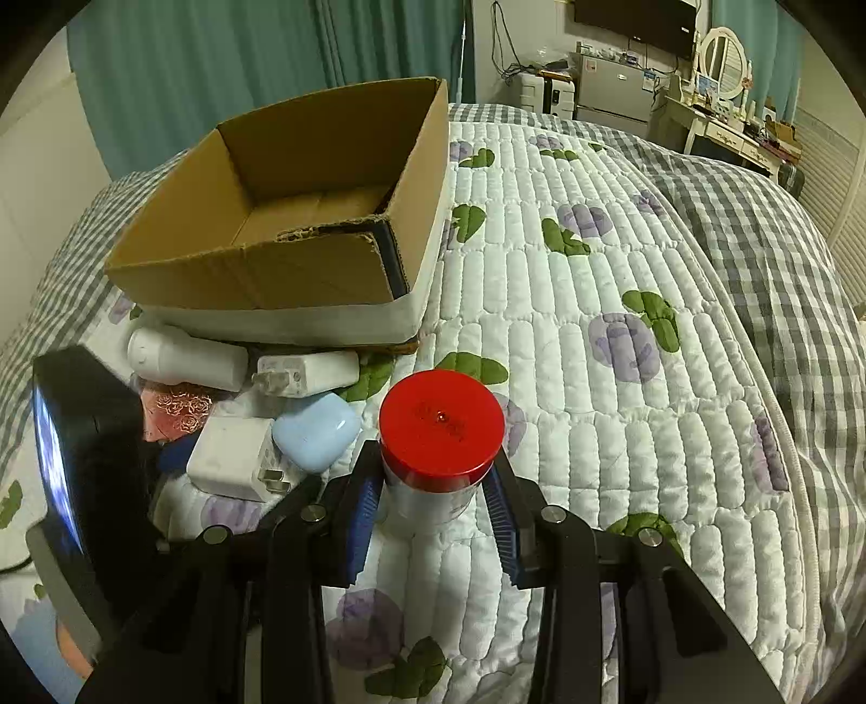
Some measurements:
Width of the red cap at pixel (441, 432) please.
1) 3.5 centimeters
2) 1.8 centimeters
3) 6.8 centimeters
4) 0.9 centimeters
1
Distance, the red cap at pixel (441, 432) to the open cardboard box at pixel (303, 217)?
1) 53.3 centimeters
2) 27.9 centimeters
2
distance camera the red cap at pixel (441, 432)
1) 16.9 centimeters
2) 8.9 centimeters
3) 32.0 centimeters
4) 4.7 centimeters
2
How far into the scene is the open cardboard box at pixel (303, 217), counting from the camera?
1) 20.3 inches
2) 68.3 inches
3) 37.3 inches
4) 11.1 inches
4
